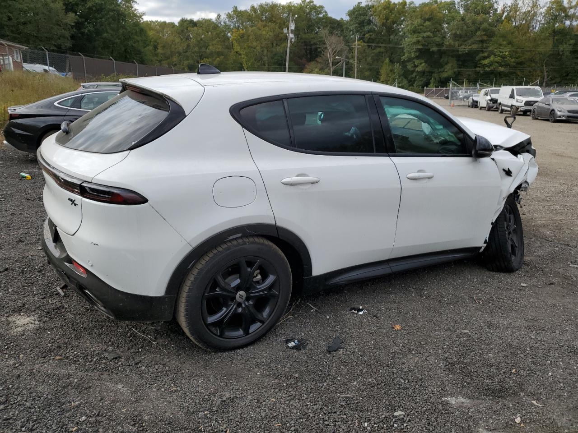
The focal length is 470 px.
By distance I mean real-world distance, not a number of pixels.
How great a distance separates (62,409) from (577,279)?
4387 mm

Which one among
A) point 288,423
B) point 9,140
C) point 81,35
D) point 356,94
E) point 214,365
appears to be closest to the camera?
point 288,423

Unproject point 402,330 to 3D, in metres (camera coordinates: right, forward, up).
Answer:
(0.83, 3.41, -0.84)

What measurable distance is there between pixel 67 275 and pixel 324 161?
1.79m

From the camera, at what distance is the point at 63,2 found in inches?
2062

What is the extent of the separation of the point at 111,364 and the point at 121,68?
38.7 meters

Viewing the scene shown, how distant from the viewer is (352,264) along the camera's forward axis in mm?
3469

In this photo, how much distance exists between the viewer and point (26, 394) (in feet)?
8.38

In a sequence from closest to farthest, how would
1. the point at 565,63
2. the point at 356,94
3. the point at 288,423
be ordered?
1. the point at 288,423
2. the point at 356,94
3. the point at 565,63

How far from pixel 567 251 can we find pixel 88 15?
205 feet

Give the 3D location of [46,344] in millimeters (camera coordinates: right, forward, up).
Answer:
(-1572, 3029, -834)

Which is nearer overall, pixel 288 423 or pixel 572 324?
pixel 288 423

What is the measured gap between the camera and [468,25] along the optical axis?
77.8 meters

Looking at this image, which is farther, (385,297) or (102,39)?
(102,39)

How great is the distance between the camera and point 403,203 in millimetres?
3512

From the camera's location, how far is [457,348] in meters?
3.19

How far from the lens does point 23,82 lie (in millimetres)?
16656

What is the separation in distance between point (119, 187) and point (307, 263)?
134 cm

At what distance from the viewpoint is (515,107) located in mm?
29156

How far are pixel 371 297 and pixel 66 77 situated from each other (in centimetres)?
2156

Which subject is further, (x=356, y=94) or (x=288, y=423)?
(x=356, y=94)

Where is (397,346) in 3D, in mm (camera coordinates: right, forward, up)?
(747, 3209, -892)

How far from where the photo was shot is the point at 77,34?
55281 mm
